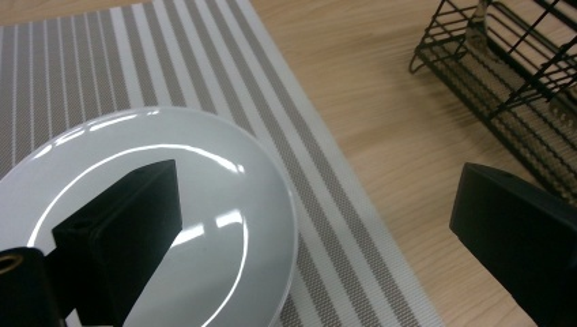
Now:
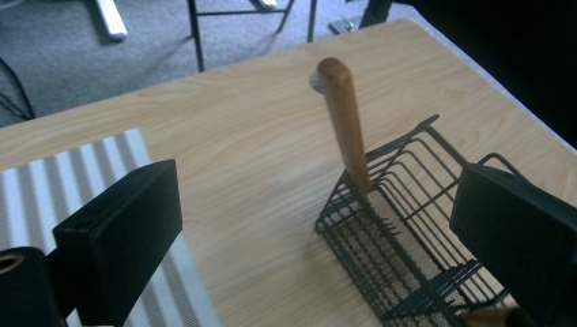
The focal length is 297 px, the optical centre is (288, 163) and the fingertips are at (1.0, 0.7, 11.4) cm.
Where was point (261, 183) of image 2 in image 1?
[356, 33]
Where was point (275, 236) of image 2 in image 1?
[371, 70]
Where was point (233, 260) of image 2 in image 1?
[332, 82]
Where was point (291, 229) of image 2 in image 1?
[386, 67]
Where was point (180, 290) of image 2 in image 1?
[284, 95]
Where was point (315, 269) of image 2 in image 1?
[410, 97]
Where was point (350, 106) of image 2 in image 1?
out of view
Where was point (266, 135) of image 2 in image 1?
[358, 1]
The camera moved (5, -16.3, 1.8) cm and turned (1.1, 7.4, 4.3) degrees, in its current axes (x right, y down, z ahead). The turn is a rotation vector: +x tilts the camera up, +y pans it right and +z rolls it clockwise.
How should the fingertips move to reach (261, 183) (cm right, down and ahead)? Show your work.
Same point in image 1: (356, 33)
Lens distortion: small
Corrected for the turn = (356, 33) rotated by (-1.1, -7.4, -4.3) degrees = (307, 39)
Shift in y = 39 - 183 = -144 px
Pixels from centre = 39 - 163 = -124 px
Depth = (focal length * move down - pixels from centre * move ahead) / shift = (297 * (-16.3) - (-124) * 1.8) / (-144) = (-4841.1 - (-223.2)) / (-144) = -4617.9 / (-144) = 32.1 cm
Right of the camera = (x - centre x) * depth / focal length = (261 - 288) * 32.1 / 297 = -2.9 cm
Down from the camera = (y - centre y) * depth / focal length = (183 - 163) * 32.1 / 297 = 2.2 cm
From the fingertips = (right, down, depth) - fingertips = (-2.9, 2.2, 32.1) - (1.0, 0.7, 11.4) = (-3.9, 1.5, 20.7) cm
Between the fingers? no
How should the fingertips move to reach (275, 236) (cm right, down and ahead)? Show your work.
Same point in image 1: (371, 70)
Lens distortion: small
Corrected for the turn = (371, 70) rotated by (-1.1, -7.4, -4.3) degrees = (324, 74)
Shift in y = 74 - 236 = -162 px
Pixels from centre = 74 - 163 = -89 px
Depth = (focal length * move down - pixels from centre * move ahead) / shift = (297 * (-16.3) - (-89) * 1.8) / (-162) = (-4841.1 - (-160.2)) / (-162) = -4680.9 / (-162) = 28.9 cm
Right of the camera = (x - centre x) * depth / focal length = (275 - 288) * 28.9 / 297 = -1.3 cm
Down from the camera = (y - centre y) * depth / focal length = (236 - 163) * 28.9 / 297 = 7.1 cm
From the fingertips = (right, down, depth) - fingertips = (-1.3, 7.1, 28.9) - (1.0, 0.7, 11.4) = (-2.3, 6.4, 17.5) cm
Between the fingers? no
